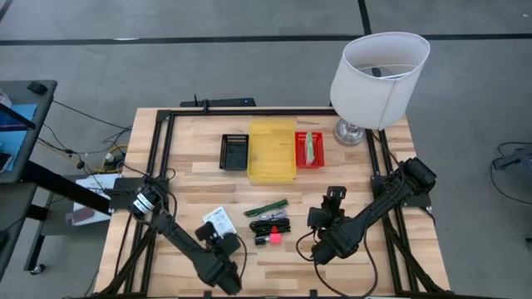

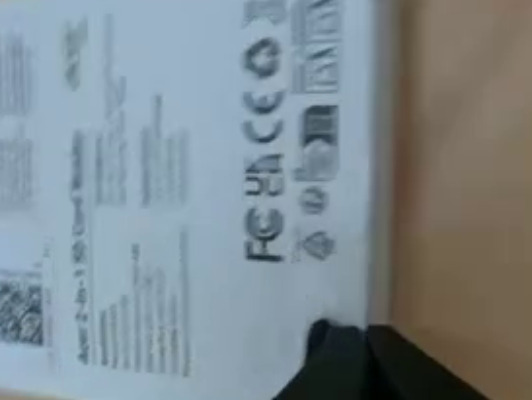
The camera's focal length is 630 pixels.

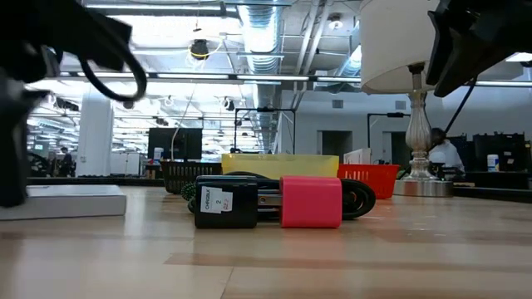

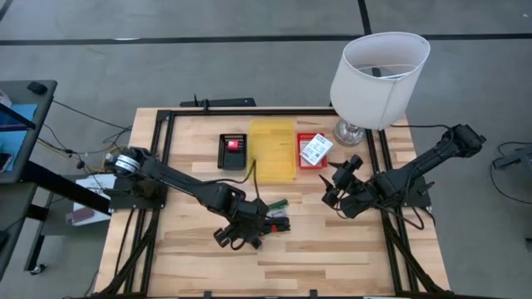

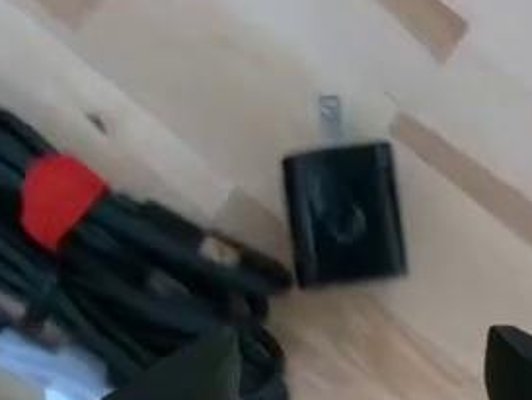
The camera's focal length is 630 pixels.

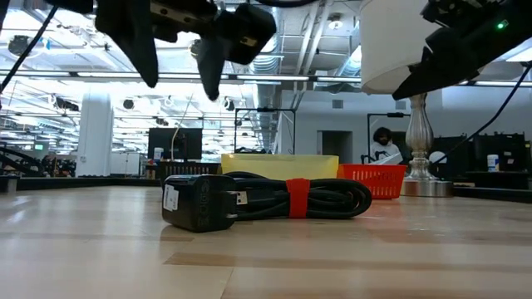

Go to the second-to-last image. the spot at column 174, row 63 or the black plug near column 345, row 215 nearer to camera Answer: The black plug near column 345, row 215.
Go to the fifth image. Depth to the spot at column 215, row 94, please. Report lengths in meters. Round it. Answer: Approx. 0.21 m.
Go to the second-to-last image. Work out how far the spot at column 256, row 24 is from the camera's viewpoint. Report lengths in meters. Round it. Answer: Approx. 0.21 m.
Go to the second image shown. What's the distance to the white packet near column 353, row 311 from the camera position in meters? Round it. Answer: Approx. 0.11 m.
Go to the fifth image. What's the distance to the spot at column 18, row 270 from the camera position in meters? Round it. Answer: Approx. 0.19 m.
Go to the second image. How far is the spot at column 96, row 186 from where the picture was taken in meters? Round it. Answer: Approx. 0.14 m.
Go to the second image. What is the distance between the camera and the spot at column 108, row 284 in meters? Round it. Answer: Approx. 0.14 m.
